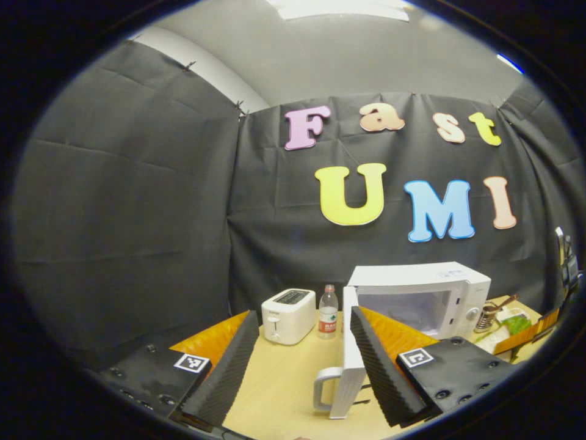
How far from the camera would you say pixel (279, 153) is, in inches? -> 43.6
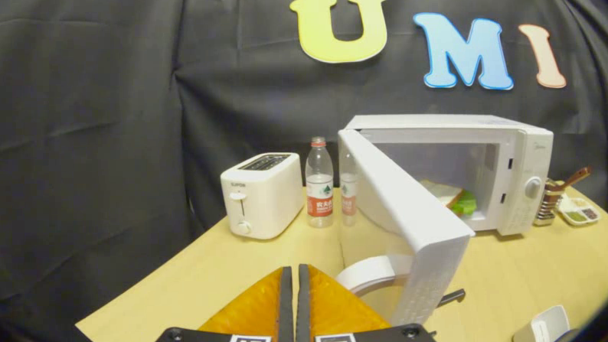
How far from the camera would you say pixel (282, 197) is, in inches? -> 23.0
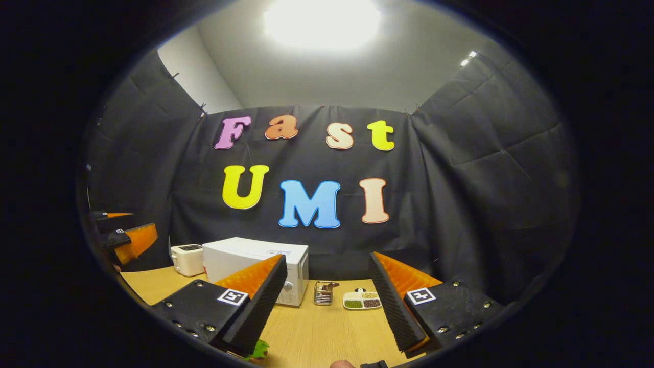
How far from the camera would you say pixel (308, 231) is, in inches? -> 34.5
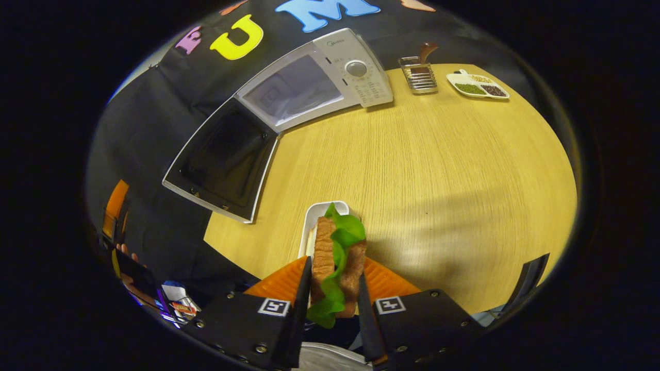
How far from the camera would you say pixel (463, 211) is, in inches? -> 6.9
